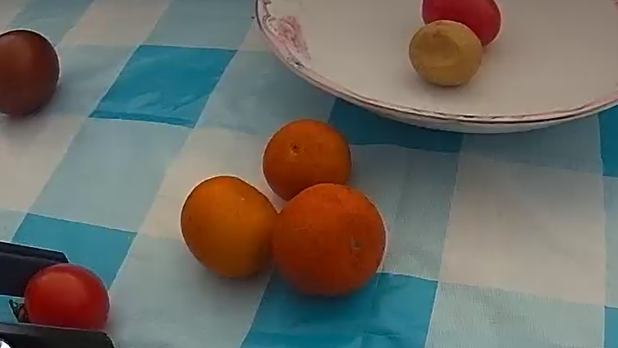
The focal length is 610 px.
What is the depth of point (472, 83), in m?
0.224
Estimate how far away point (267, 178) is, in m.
0.207
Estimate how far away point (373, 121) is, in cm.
23.1
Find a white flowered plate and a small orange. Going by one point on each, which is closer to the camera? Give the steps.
White flowered plate: pixel (584, 39), depth ≈ 22.7 cm
Small orange: pixel (306, 154), depth ≈ 19.7 cm
Compare the depths: 19.7 < 22.7
Answer: small orange
